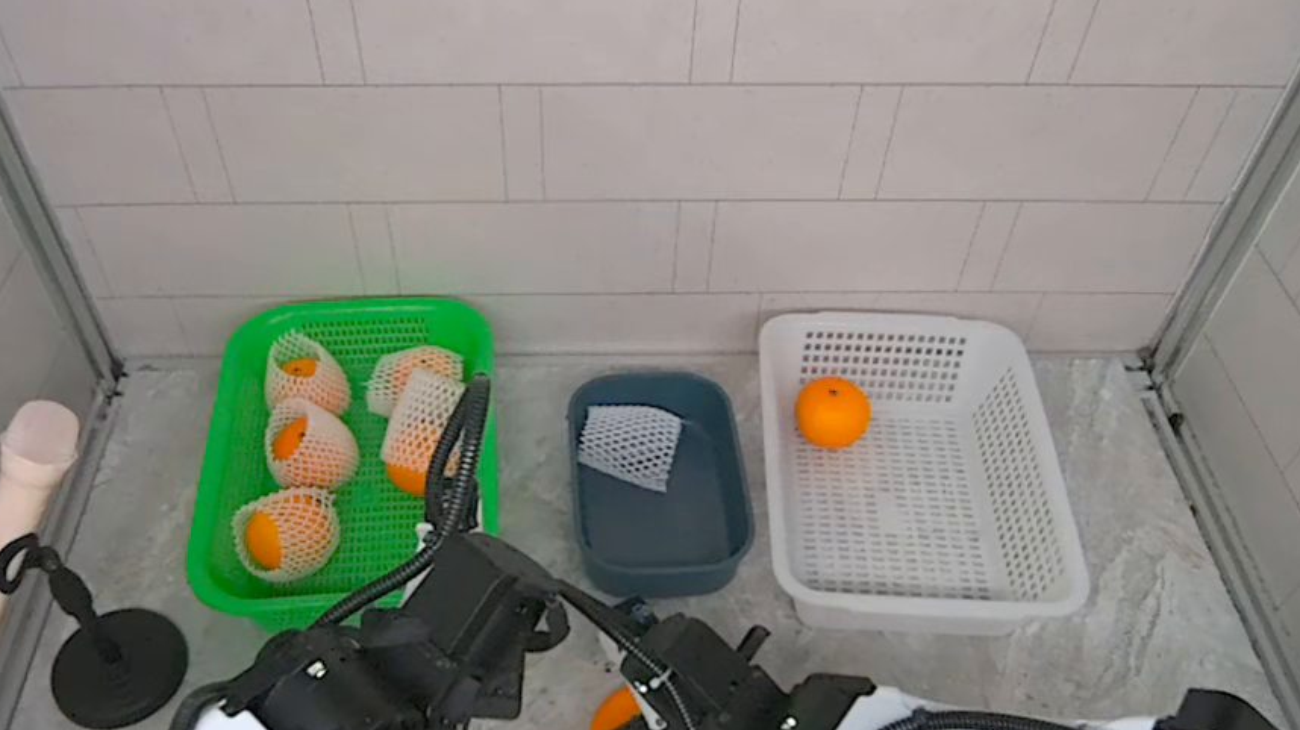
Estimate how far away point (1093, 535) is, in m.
1.08
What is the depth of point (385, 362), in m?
1.14
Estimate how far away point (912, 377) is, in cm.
116.1
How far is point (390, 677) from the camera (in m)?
0.57
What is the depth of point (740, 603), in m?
1.03
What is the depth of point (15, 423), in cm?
76.2
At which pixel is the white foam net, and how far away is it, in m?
(634, 442), 1.088 m
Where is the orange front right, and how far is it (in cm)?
(832, 412), 112.2 cm
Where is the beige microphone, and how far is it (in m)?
(38, 438), 0.763 m
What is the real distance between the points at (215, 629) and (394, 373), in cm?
30.0
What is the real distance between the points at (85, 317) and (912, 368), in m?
0.87
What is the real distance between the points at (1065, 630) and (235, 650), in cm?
74.7
